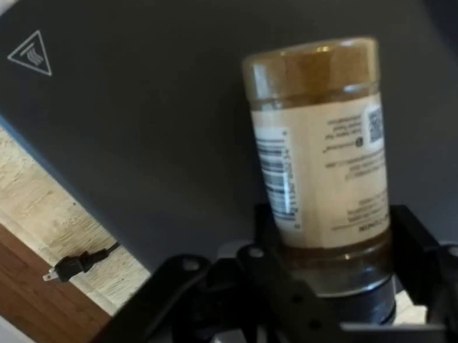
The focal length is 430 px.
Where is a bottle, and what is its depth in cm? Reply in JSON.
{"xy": [310, 80], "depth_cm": 12.4}
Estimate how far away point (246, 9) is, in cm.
15.8
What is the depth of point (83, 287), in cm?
43.5
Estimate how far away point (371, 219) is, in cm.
14.0
